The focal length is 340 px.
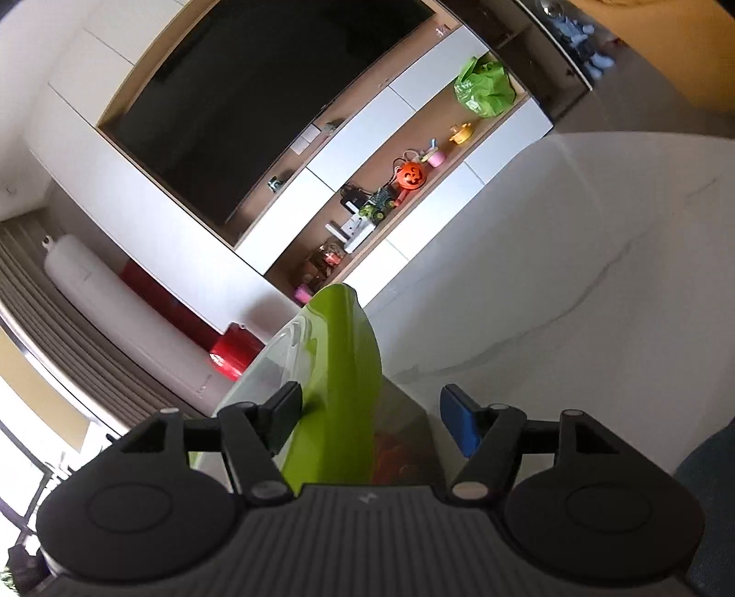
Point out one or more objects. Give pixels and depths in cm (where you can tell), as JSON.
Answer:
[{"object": "lid", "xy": [342, 381]}, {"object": "dark screen", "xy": [257, 106], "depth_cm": 142.3}, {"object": "shelf wall", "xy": [370, 174], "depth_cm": 179.3}]

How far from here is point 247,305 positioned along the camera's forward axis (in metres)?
1.75

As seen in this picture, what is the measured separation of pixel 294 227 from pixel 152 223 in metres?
0.81

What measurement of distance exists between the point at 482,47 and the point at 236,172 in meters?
1.43

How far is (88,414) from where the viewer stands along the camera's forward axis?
1.35 meters

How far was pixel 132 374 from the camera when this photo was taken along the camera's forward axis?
5.358 feet

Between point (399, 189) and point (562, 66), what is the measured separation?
4.157ft

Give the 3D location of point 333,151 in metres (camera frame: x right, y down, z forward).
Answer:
(-0.183, -0.780, 1.480)

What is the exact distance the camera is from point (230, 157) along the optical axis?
1526mm

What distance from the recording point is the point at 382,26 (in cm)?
126.9

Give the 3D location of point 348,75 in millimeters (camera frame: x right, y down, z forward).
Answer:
(-119, -1196, 1391)

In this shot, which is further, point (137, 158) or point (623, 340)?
point (137, 158)

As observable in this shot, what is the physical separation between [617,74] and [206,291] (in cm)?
268.4

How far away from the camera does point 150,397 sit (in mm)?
1642

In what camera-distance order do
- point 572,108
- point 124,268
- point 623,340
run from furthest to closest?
1. point 124,268
2. point 572,108
3. point 623,340

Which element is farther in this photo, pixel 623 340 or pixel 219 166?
pixel 219 166

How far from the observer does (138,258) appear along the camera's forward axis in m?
1.59

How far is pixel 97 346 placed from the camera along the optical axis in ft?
5.07
